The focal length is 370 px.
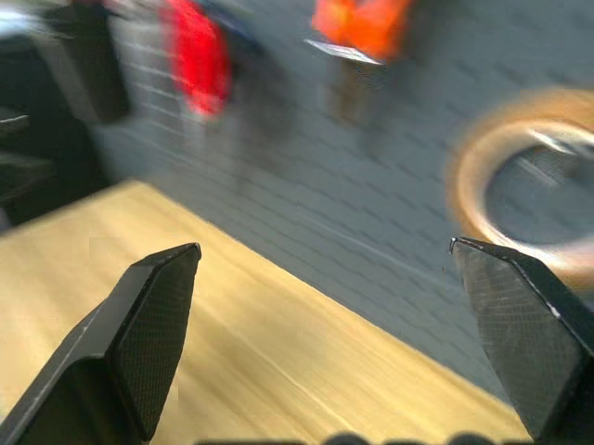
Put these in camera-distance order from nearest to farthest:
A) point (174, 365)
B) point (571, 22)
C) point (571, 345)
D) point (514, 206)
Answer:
point (571, 345)
point (174, 365)
point (571, 22)
point (514, 206)

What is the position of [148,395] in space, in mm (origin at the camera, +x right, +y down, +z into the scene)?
(-28, 34, 72)

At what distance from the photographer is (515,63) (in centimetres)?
18.5

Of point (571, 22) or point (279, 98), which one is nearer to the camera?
point (571, 22)

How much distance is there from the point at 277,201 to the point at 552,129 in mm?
254

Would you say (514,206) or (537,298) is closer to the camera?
(537,298)

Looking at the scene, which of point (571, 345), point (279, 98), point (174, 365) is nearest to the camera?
point (571, 345)

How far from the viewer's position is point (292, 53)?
0.272 m

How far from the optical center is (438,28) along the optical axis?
0.658ft

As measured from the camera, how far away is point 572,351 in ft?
0.200

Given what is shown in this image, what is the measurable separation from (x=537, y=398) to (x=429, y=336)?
29.7cm

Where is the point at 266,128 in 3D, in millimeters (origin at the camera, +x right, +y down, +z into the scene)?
(-23, -86, 337)

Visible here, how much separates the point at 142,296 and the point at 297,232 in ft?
1.066

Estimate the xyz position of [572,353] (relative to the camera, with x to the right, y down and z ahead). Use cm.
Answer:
(4.7, 2.2, 6.1)

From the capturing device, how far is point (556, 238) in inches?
8.22

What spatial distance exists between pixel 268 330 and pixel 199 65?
26.2 cm

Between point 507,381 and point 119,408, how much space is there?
3.15 inches

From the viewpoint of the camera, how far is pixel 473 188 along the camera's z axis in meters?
0.226

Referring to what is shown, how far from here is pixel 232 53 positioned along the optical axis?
0.305 meters

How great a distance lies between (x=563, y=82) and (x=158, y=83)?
38.0cm

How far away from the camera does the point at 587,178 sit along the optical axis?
186 mm

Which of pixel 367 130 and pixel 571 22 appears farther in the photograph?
pixel 367 130

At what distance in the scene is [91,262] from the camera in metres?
0.470
